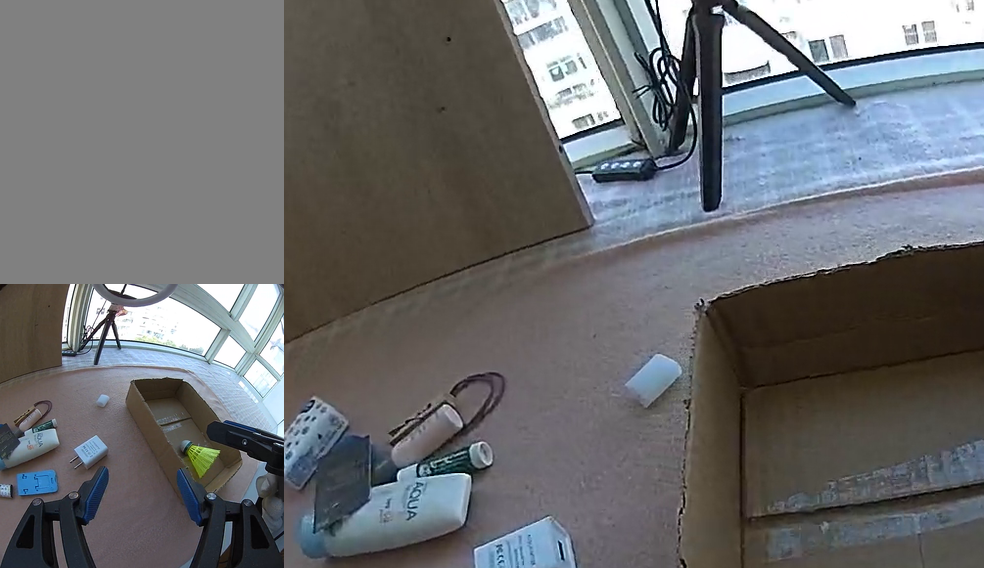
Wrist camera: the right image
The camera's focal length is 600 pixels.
Of the two, the surface at x=343, y=166 and the surface at x=410, y=428, the farther is the surface at x=343, y=166.
Of the two, the surface at x=893, y=301 and the surface at x=550, y=340, the farther is the surface at x=550, y=340.
Measured from the camera, the surface at x=390, y=431 is 41.0 cm away.
In camera coordinates, the surface at x=373, y=19 has a depth of 46.6 cm.
